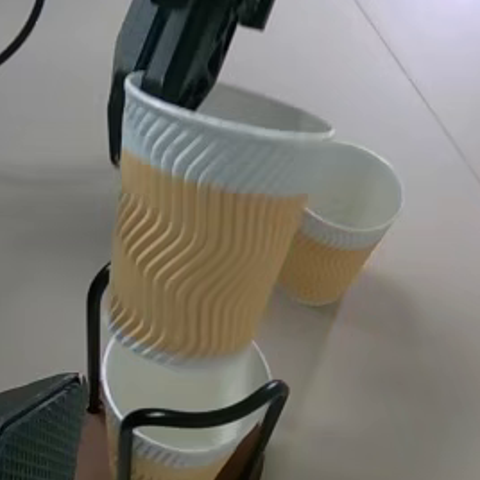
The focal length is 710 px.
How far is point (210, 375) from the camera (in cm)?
26.5
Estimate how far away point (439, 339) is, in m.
0.45
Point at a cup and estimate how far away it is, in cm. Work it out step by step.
Position in the image: (355, 201)
Endpoints: (318, 306), (370, 151)
Span in pixels = sqrt((370 - 318)**2 + (306 - 151)**2) = 163 px
Actual span ~ 9.9 cm
Depth = focal length * actual span / span in pixels = 710 * 9.9 / 163 = 43.1 cm
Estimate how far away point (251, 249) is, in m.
0.22
